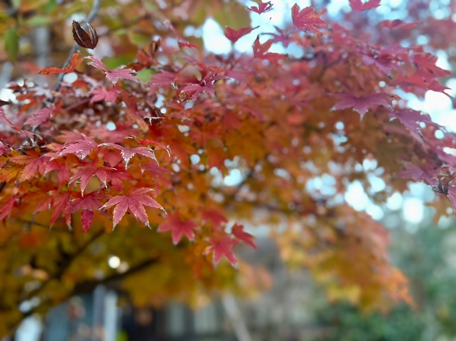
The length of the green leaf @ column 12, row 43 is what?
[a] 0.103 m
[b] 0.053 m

b

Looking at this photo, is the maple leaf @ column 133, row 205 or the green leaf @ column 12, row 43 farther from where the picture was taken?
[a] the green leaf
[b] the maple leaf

a

